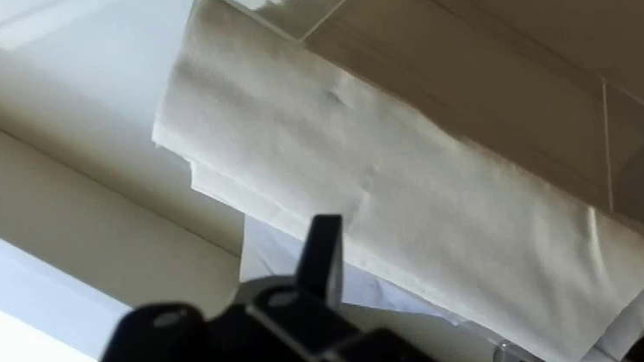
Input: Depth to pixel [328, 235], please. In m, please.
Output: about 0.145 m
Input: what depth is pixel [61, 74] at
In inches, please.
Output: about 22.7 in
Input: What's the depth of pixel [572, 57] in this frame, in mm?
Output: about 408 mm
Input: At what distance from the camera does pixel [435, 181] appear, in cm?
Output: about 28.2 cm
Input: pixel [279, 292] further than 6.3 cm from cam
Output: yes
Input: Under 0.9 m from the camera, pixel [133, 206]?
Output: yes
